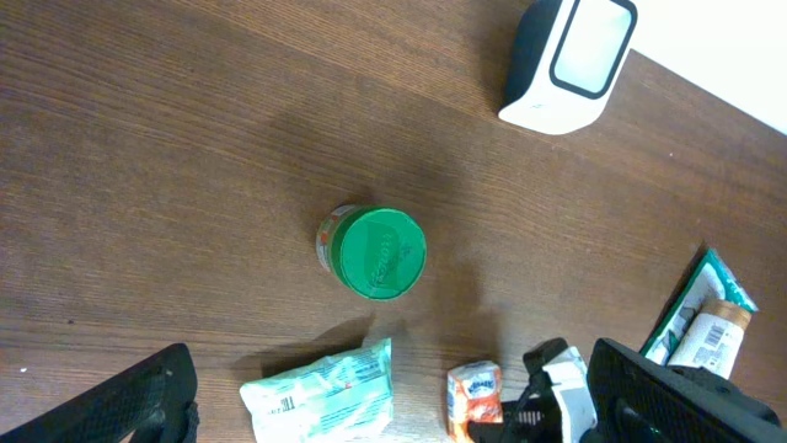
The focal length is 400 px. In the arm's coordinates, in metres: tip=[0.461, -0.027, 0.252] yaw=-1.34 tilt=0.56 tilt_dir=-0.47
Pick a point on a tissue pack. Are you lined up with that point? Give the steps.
Tissue pack: pixel (474, 396)
Where the gripper would land: (278, 252)
Error right in the image ≈ 0.180 m
Error up in the image ≈ -0.145 m
Image right, in the arm's axes = (cos(yaw), sin(yaw)) = (cos(-1.34), sin(-1.34)) = (0.229, -0.973)
Image up, in the arm's axes = (-sin(yaw), cos(yaw)) = (0.973, 0.229)
Move = error right * image right + error up * image up = 0.180 * (0.229, -0.973) + (-0.145) * (0.973, 0.229) = (-0.100, -0.208) m
Target = tip + move = (0.461, -0.027) + (-0.100, -0.208) = (0.361, -0.235) m
Length of the move = sqrt((-0.100)^2 + (-0.208)^2) = 0.231 m
Lined up (within 0.02 m)? 0.231 >= 0.02, so no
